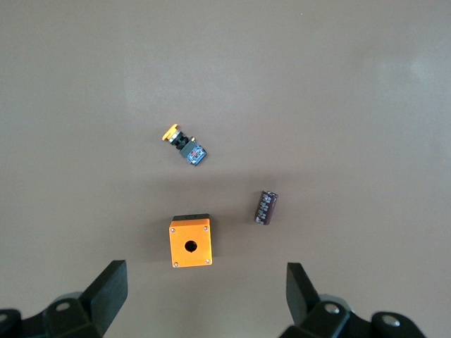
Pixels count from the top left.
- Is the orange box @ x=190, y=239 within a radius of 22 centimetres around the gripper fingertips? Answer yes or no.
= no
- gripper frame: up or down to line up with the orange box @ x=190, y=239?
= down
